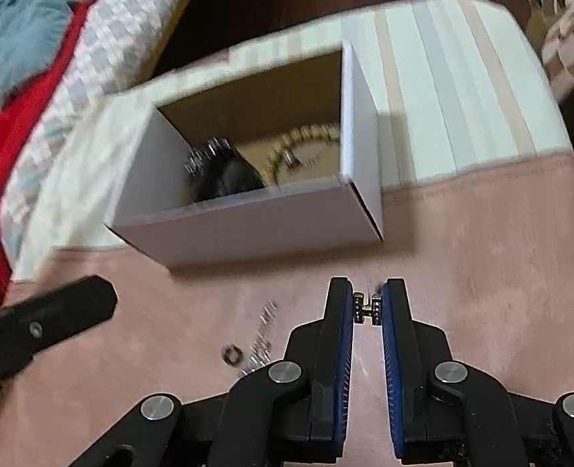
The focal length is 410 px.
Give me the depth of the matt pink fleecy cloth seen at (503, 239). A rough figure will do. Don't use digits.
Two hundred twenty-five millimetres

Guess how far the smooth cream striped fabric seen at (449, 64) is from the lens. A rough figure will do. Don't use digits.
Three hundred three millimetres

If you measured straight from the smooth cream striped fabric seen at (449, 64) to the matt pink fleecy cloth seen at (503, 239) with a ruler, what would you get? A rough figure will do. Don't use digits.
One hundred sixty-five millimetres

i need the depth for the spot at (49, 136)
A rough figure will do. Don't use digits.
Five hundred fifty millimetres

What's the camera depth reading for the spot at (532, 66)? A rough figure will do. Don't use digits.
Two hundred sixty-three millimetres

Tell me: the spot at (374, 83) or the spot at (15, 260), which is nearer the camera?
The spot at (374, 83)

